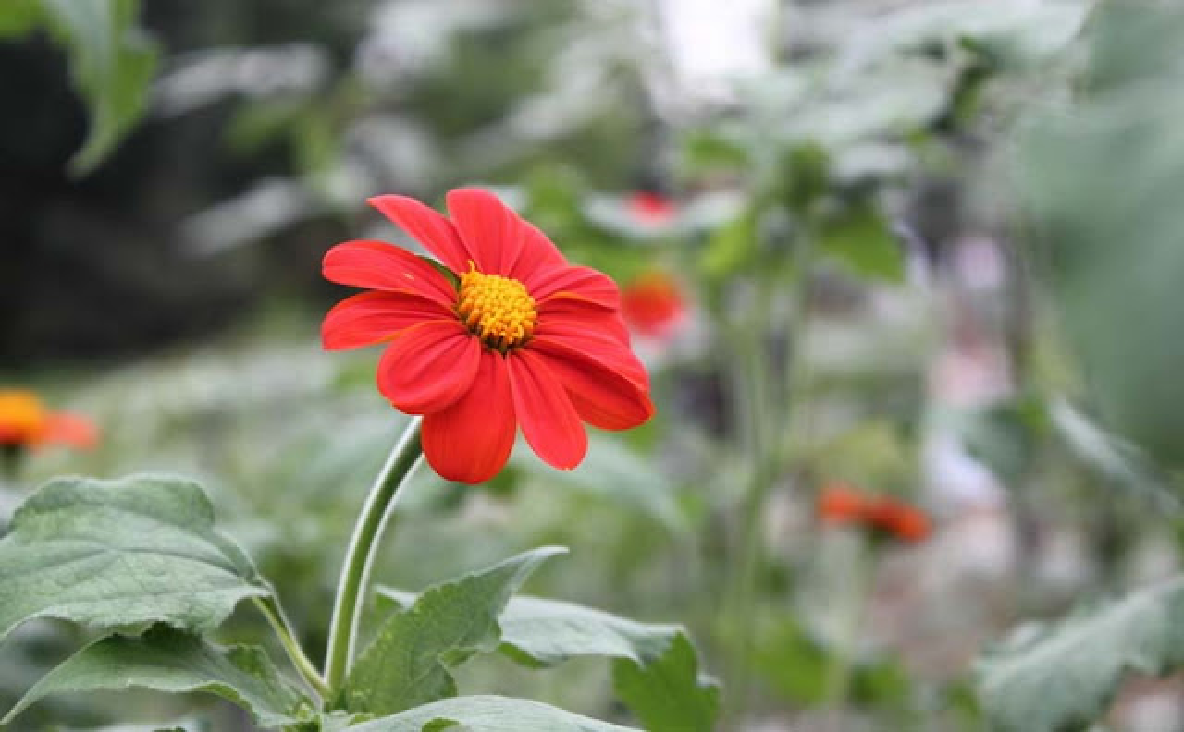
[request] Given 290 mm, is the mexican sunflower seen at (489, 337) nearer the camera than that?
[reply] No.
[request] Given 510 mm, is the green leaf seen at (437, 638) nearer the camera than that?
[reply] Yes.
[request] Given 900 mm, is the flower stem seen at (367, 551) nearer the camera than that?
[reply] Yes.
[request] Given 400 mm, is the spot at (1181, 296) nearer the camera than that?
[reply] Yes.
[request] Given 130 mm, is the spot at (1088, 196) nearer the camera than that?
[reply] No.
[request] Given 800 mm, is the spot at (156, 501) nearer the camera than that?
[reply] Yes.
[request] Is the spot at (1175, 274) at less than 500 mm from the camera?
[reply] Yes.
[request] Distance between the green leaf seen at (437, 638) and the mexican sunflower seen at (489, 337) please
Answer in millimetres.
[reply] 65
